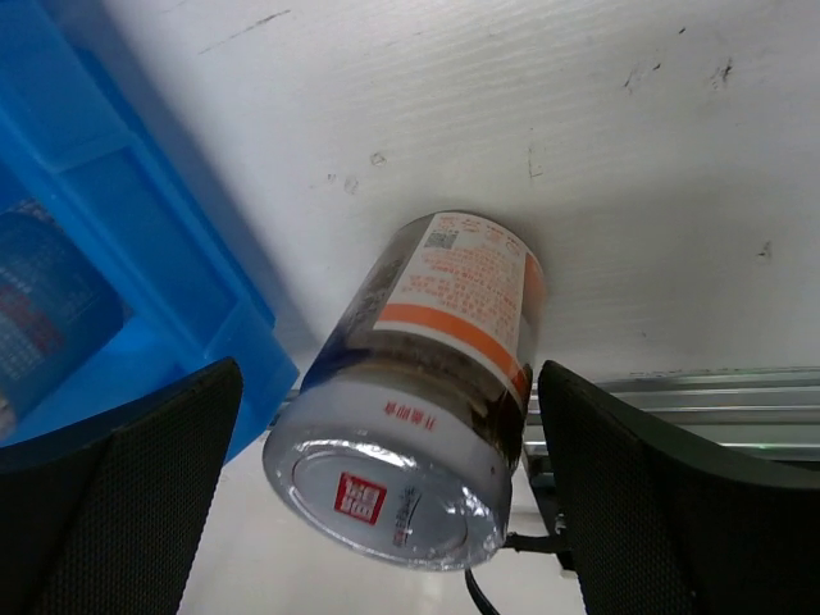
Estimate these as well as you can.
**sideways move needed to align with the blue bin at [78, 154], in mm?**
left 91

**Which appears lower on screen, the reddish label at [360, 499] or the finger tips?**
the reddish label at [360, 499]

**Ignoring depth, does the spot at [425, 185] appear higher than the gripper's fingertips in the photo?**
yes

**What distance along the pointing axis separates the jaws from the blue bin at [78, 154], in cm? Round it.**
5

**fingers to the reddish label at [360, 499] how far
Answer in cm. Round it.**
4

